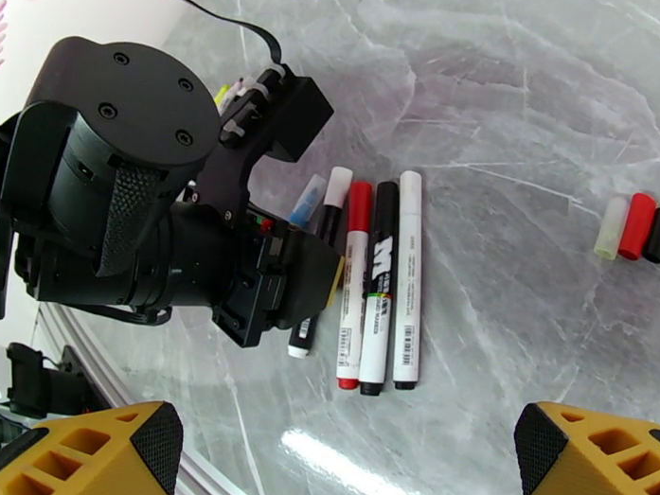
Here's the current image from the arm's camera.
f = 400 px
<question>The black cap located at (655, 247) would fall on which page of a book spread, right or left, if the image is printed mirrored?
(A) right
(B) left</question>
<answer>B</answer>
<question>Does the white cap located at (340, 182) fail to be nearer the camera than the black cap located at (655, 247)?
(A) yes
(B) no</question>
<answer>A</answer>
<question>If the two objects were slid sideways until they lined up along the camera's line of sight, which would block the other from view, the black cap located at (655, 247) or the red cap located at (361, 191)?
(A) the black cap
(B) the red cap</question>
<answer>A</answer>
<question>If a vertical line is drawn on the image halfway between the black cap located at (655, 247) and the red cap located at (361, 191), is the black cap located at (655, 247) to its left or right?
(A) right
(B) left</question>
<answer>A</answer>
